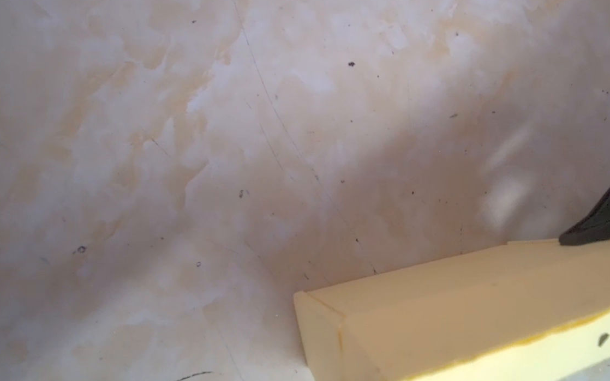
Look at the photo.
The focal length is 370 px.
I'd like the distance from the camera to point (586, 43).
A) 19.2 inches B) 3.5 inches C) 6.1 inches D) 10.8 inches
D)
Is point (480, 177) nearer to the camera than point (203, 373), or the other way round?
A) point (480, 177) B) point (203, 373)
B)
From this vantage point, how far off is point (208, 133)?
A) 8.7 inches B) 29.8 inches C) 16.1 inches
A)
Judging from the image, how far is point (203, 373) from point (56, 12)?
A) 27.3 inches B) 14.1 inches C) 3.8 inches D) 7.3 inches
D)
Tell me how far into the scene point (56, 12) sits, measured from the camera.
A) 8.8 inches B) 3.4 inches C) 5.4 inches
A)
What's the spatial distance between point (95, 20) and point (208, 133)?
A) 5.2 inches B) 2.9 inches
B)
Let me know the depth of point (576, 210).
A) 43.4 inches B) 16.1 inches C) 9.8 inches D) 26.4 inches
C)
